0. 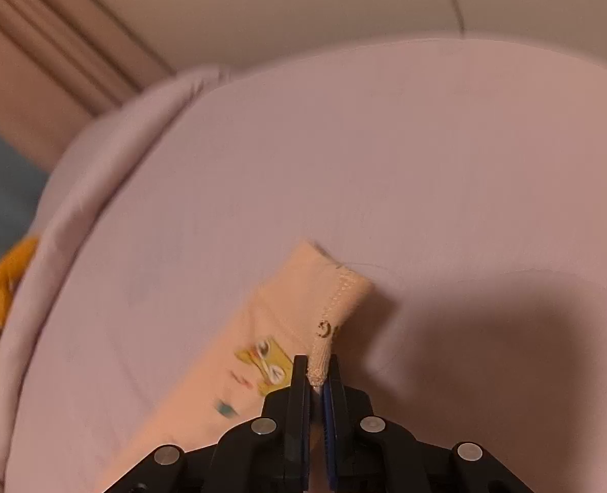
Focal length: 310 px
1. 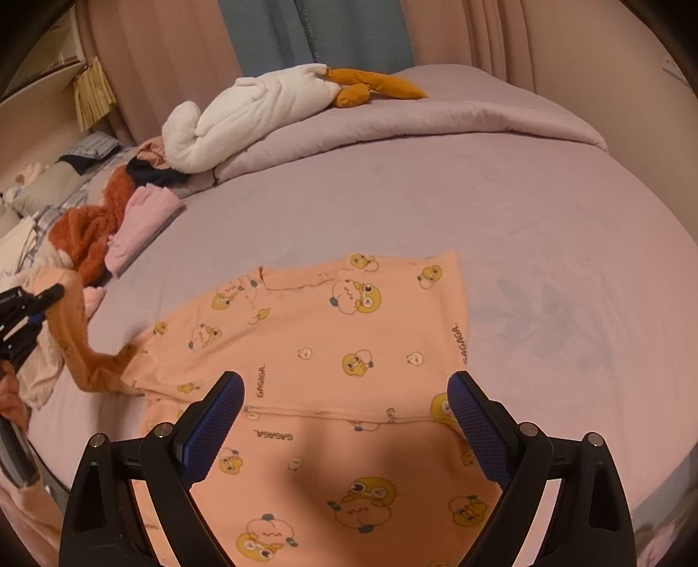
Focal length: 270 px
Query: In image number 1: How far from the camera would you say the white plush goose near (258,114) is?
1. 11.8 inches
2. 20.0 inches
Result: 2
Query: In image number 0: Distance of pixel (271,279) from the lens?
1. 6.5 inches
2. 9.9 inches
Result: 1
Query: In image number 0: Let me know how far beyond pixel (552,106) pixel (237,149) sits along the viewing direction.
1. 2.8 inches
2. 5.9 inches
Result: 2
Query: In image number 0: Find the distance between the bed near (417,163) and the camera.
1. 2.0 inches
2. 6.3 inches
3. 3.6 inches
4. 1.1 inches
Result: 2
